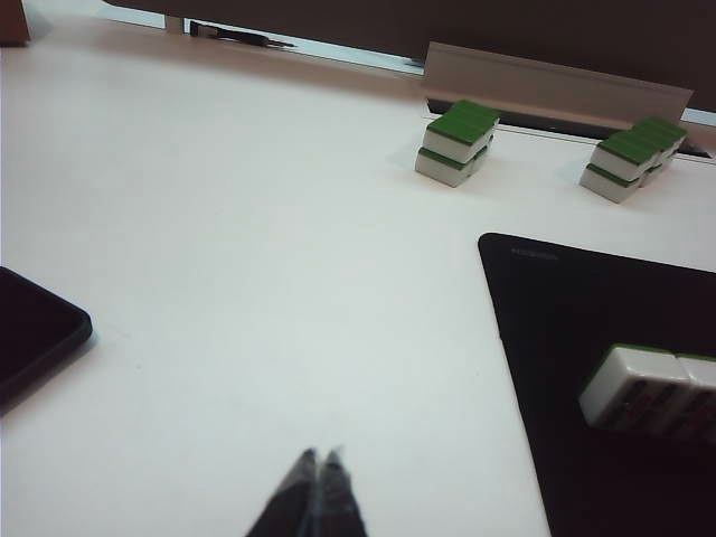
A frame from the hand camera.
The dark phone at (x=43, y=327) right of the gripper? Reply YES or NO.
NO.
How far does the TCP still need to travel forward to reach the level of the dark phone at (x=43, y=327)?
12.7cm from the fingertips.
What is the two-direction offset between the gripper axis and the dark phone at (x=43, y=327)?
Shift 14.2cm to the left and 5.8cm down.
